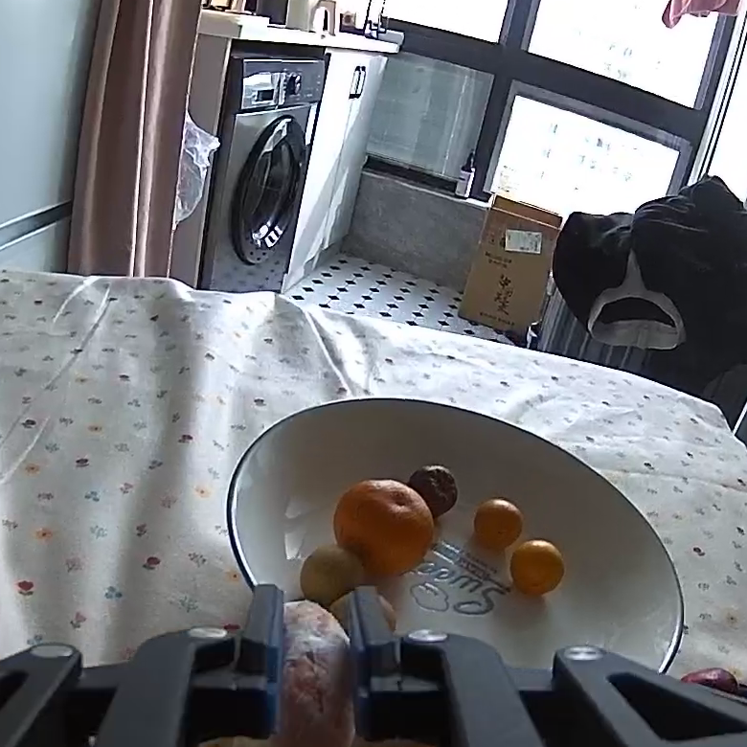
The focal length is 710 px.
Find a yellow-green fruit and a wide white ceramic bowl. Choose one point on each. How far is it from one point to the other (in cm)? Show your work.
Yellow-green fruit: at (330, 570), depth ≈ 28.3 cm
Wide white ceramic bowl: at (618, 596), depth ≈ 31.3 cm
Gap across the image ≈ 14.0 cm
Depth gap = 31.3 - 28.3 = 3.0 cm
Total distance = sqrt(gap across the image^2 + depth gap^2) = sqrt(14.0^2 + 3.0^2) = 14.3 cm
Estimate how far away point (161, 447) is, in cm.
37.0
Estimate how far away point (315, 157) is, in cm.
222.0
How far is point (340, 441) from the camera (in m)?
0.359
